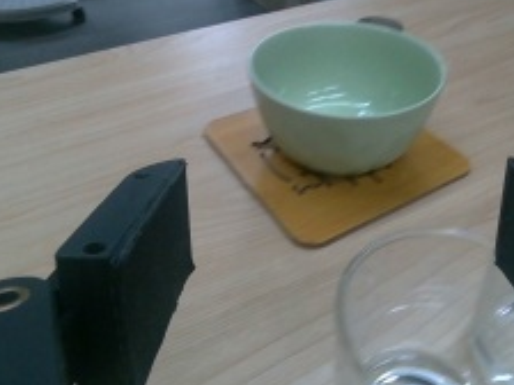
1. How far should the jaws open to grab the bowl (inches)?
About 4.0 in, judging by the image.
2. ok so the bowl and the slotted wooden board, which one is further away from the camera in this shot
The bowl is further.
